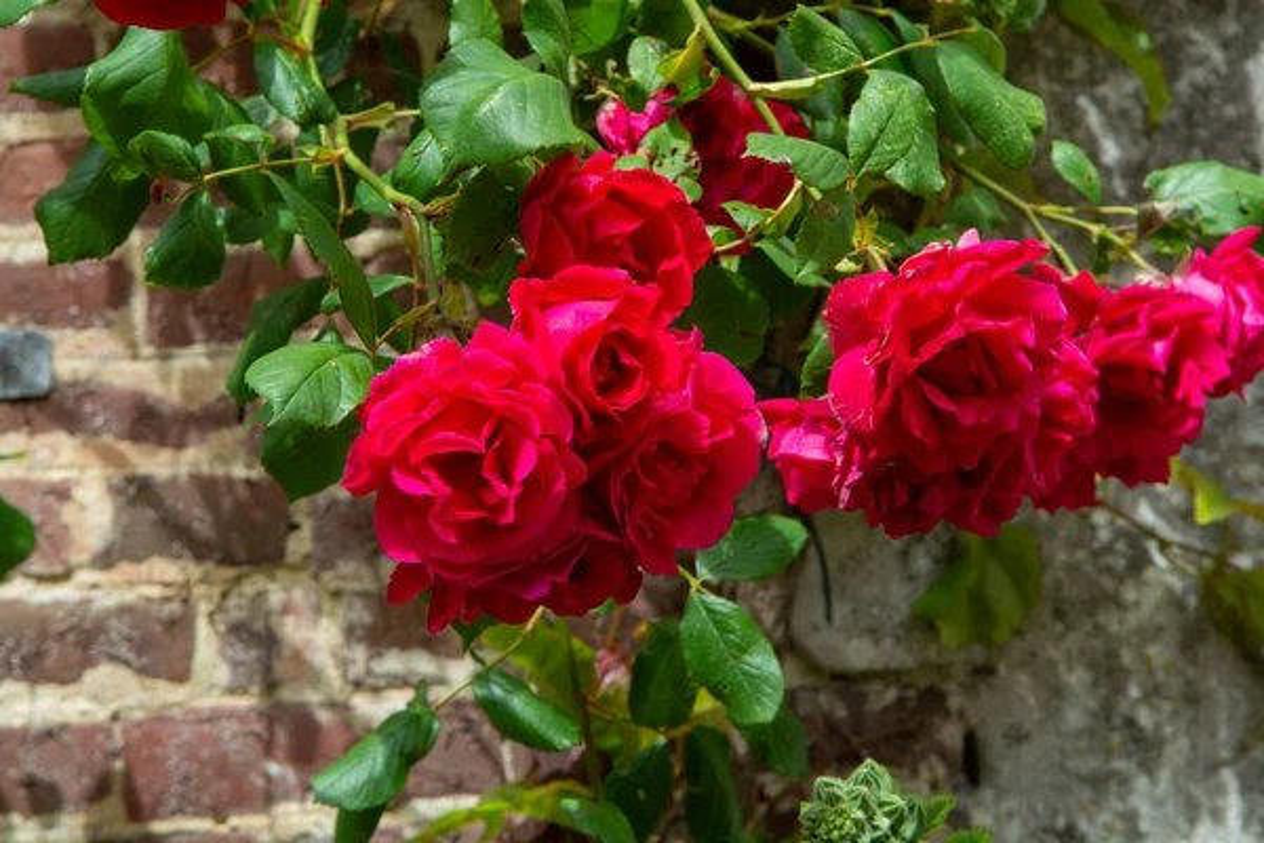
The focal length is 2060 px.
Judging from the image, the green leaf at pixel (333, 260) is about 8.3 centimeters long.
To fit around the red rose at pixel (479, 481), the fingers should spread 10.6 centimeters.
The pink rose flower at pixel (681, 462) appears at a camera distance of 80.6 centimeters.
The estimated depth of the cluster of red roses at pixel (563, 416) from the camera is 77.6 centimeters.
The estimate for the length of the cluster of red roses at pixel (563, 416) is 19.1 centimeters.
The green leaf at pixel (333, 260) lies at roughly 85.2 centimeters from the camera.
